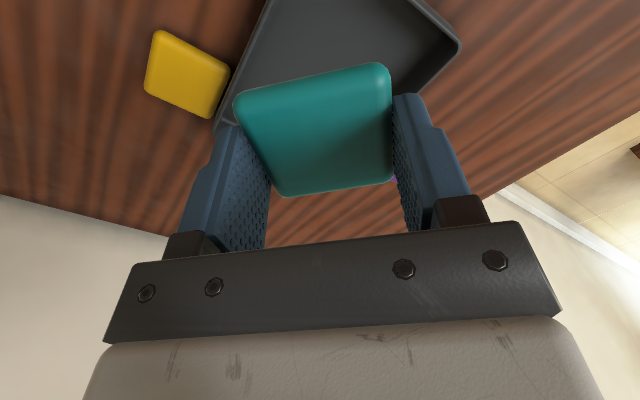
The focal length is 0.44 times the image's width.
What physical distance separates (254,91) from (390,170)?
67mm

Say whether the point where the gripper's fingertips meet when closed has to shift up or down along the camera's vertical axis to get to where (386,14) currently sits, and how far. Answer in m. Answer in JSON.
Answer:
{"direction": "up", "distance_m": 0.112}

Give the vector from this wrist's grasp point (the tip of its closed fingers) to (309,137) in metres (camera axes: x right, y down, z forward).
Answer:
(-0.005, -0.001, -0.012)

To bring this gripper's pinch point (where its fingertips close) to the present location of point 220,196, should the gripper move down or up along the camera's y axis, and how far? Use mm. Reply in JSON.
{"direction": "down", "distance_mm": 23}

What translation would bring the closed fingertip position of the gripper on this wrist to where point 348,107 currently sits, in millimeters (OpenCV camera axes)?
(9, -10, -23)

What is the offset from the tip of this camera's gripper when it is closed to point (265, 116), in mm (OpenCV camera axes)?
(-21, -7, -21)

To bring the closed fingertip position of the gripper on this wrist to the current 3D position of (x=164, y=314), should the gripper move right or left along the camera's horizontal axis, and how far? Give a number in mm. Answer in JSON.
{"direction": "left", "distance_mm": 37}

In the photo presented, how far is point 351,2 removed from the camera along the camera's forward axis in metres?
0.210

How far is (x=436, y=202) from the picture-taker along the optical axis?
76mm

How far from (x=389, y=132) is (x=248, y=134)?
0.056 m

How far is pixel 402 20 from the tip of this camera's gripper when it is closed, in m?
0.155

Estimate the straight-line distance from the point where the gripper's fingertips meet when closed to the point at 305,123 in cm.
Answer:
2.0

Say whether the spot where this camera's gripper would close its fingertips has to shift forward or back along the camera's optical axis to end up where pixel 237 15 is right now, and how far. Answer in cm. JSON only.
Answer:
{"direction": "forward", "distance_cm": 9.0}

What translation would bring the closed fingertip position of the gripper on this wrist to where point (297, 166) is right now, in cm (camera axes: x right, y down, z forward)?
(-1.1, 0.9, 0.0)

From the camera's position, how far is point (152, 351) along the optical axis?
0.203 ft

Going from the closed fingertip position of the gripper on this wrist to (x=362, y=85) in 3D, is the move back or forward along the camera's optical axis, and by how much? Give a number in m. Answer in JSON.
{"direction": "back", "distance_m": 0.029}

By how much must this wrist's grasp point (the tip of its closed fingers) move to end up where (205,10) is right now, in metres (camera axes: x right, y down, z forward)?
(-0.085, -0.115, 0.087)

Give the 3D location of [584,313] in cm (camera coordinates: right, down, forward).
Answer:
(114.7, 49.2, 127.9)

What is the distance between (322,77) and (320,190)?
56mm

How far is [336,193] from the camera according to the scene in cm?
38.6
